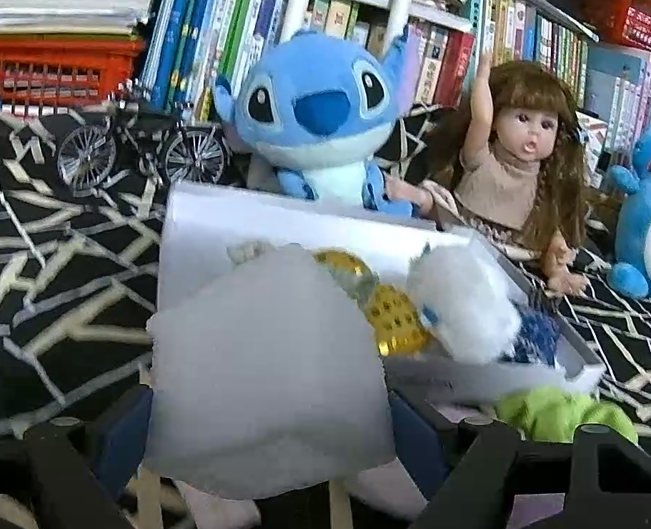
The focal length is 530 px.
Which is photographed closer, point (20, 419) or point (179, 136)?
point (20, 419)

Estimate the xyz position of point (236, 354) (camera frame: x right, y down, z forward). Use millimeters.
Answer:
(-24, 24, 140)

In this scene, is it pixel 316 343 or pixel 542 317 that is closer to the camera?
pixel 316 343

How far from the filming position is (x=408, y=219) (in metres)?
0.498

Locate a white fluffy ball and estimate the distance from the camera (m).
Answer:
(463,301), 0.320 m

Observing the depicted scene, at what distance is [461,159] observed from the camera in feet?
1.888

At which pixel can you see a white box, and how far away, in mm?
(278,216), 458 mm

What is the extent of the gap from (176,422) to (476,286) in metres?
0.237

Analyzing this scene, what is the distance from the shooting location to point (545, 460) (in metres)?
0.088

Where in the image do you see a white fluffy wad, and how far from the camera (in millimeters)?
[264, 359], 138 millimeters

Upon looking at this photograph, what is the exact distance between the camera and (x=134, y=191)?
0.477 meters

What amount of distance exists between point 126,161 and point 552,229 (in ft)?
1.480

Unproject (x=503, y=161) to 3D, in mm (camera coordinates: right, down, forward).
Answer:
(193, -111, 548)

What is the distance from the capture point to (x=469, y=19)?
58.6cm

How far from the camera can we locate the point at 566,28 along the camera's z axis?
2.113 feet

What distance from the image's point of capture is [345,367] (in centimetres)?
13.9

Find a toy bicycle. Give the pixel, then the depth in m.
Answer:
(143, 152), 0.486 m

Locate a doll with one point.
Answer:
[514,159]

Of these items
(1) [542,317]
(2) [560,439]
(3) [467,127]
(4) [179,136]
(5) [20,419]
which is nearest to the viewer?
(5) [20,419]

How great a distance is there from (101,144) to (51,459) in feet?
1.408

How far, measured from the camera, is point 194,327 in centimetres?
14.7

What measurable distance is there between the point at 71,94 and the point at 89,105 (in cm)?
2.3
